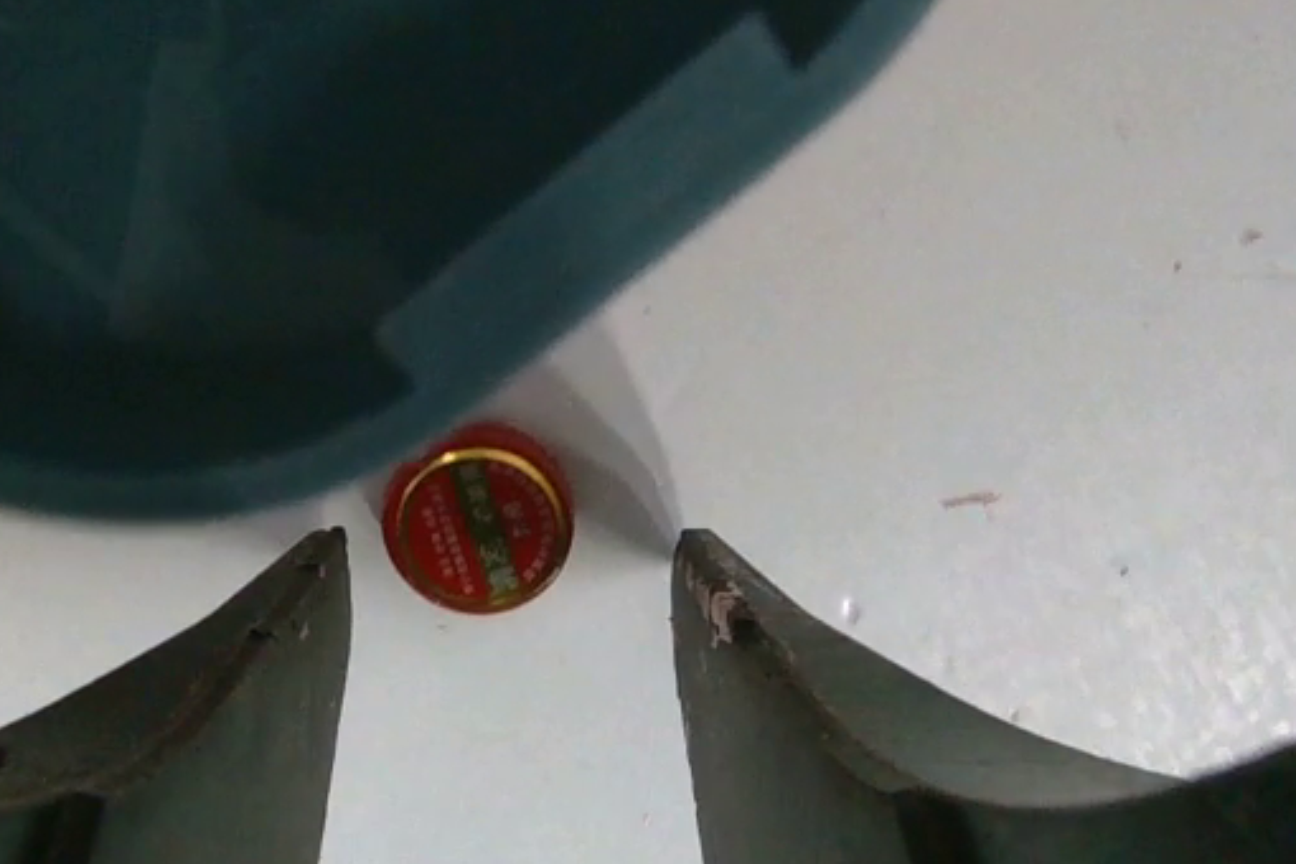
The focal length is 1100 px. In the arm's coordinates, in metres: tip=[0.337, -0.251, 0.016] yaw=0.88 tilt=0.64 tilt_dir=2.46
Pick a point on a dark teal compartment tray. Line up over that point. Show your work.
Dark teal compartment tray: at (118, 141)
Where the gripper would land: (506, 563)
Offset right in the image ≈ -0.049 m
Offset up in the image ≈ 0.057 m
Image right, in the arm's axes = (cos(yaw), sin(yaw)) = (cos(0.88), sin(0.88)) = (0.637, 0.771)
Image up, in the arm's axes = (-sin(yaw), cos(yaw)) = (-0.771, 0.637)
Move = offset right × image right + offset up × image up = -0.049 × (0.637, 0.771) + 0.057 × (-0.771, 0.637) = (-0.075, -0.001) m
New position = tip + move = (0.337, -0.251) + (-0.075, -0.001) = (0.262, -0.252) m
Distance to move = √((-0.075)² + (-0.001)²) = 0.075 m
Lined up to begin with (within 0.02 m)? 0.075 ≥ 0.02, so no
